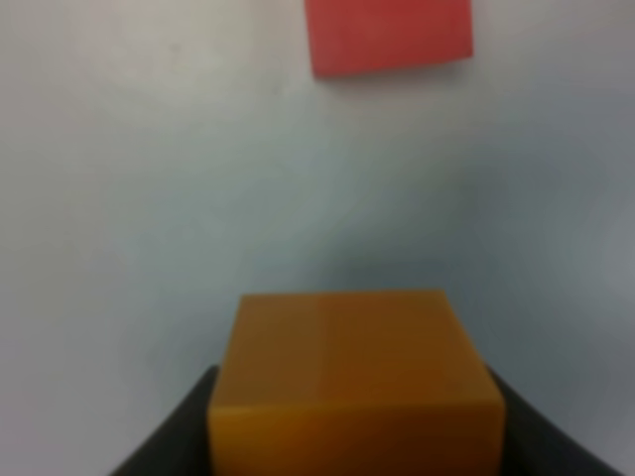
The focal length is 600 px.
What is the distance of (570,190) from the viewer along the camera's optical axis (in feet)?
0.658

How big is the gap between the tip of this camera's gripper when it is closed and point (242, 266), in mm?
96

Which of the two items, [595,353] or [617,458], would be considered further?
[595,353]

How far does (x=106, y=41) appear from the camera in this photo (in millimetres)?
193

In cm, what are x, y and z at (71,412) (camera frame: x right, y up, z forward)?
(-8.9, -6.3, 22.0)

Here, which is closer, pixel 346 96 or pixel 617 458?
pixel 617 458

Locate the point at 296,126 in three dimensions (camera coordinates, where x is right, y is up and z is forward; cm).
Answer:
(-0.8, 3.6, 19.6)

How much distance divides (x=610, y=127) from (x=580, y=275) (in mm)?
50

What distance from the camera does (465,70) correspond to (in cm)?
19.3

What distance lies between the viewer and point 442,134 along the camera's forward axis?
0.196 meters

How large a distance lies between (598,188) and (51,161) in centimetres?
17.8

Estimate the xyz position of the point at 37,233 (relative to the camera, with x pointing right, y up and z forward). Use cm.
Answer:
(-9.3, 0.2, 20.1)

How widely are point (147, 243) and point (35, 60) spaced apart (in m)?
0.067

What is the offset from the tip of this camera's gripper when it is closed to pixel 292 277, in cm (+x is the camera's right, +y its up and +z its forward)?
(-1.2, 1.6, 9.1)

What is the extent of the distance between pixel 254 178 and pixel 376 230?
0.044 m

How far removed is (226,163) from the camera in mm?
201

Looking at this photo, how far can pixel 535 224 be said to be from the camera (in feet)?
0.665

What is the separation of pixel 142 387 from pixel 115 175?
0.111 metres

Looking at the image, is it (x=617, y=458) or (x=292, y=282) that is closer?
(x=617, y=458)

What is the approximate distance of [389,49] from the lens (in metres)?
0.170

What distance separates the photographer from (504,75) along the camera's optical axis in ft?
0.638

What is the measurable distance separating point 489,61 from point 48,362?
181 mm

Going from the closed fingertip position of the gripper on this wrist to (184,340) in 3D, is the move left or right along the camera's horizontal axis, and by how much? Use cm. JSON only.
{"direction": "left", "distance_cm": 5.1}

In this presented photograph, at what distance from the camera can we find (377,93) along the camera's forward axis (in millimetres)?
192

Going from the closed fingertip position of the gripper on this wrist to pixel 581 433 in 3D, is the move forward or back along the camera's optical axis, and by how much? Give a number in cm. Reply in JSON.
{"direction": "back", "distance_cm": 2.6}
